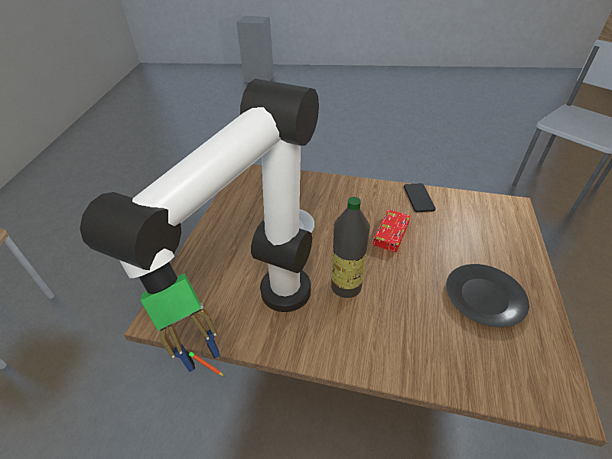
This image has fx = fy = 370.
[INFO] farther from lens, the phone located at (x=419, y=197) or the bottle located at (x=349, y=250): the phone
[INFO] camera range to the box located at (x=392, y=230): 1.19 m
[INFO] depth reading for the point at (x=587, y=258): 2.08 m
